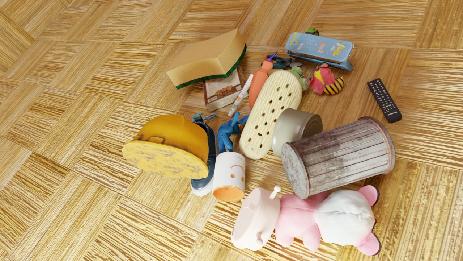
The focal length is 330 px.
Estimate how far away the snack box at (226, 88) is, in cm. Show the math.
Edge pixels: (204, 98), (244, 80)
Actual size parallel to the image plane ≈ 14.7 cm
Size in pixels = sqrt((244 - 204)^2 + (98 - 80)^2) = 44 px
Distance from the camera = focal length * actual size / size in pixels = 330 * 14.7 / 44 = 110.2 cm
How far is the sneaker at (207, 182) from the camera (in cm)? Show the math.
Edge pixels: (201, 112), (199, 196)
Actual size parallel to the image plane ≈ 23.8 cm
Size in pixels = sqrt((201 - 199)^2 + (196 - 112)^2) = 84 px
Distance from the camera = focal length * actual size / size in pixels = 330 * 23.8 / 84 = 93.5 cm
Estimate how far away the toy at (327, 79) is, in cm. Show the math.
Edge pixels: (310, 79), (343, 79)
Actual size parallel to the image plane ≈ 9.3 cm
Size in pixels = 343 - 310 = 33 px
Distance from the camera = focal length * actual size / size in pixels = 330 * 9.3 / 33 = 93.0 cm
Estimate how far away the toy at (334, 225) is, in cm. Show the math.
Edge pixels: (276, 223), (376, 221)
Actual size parallel to the image plane ≈ 21.0 cm
Size in pixels = sqrt((376 - 276)^2 + (223 - 221)^2) = 100 px
Distance from the camera = focal length * actual size / size in pixels = 330 * 21.0 / 100 = 69.3 cm
